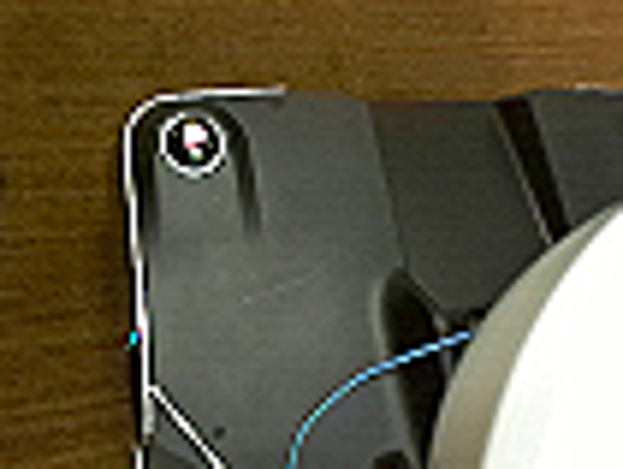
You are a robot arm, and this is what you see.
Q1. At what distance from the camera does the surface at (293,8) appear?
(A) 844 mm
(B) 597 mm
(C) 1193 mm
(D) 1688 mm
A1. (A) 844 mm

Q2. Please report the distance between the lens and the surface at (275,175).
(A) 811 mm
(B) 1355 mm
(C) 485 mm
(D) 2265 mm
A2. (C) 485 mm

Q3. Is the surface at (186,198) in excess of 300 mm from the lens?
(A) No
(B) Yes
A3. (B) Yes

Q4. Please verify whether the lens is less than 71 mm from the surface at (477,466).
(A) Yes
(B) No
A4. (B) No

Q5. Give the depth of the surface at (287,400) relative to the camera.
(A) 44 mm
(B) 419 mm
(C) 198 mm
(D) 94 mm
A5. (B) 419 mm

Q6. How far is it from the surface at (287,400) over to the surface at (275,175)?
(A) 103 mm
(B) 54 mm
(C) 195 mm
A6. (C) 195 mm

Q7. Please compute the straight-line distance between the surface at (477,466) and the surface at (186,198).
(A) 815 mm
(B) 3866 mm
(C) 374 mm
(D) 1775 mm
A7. (C) 374 mm

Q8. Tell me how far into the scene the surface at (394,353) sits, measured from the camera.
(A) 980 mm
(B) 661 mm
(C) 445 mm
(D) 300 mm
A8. (C) 445 mm

